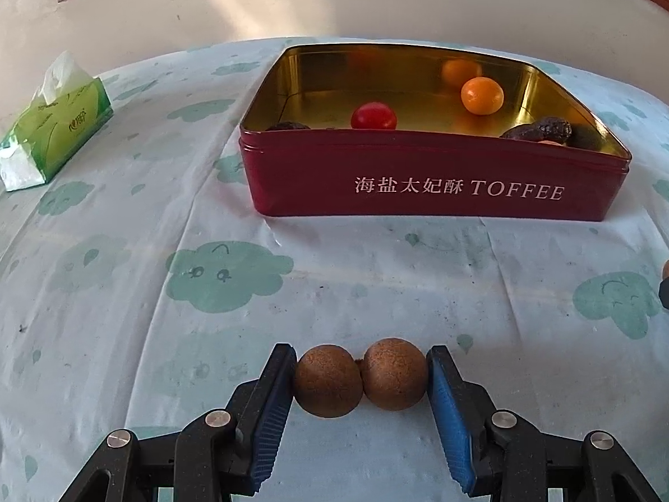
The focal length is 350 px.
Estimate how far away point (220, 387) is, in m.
0.12
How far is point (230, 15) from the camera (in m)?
0.50
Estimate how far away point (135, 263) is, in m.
0.16
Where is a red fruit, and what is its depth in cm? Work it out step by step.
Position in the image: (378, 116)
Opposite edges: (351, 115), (396, 116)
Span in pixels = √((396 − 351)² + (116 − 115)²) = 45 px
True span ≈ 3.0 cm
Depth = focal length × true span / span in pixels = 350 × 3.0 / 45 = 23.3 cm
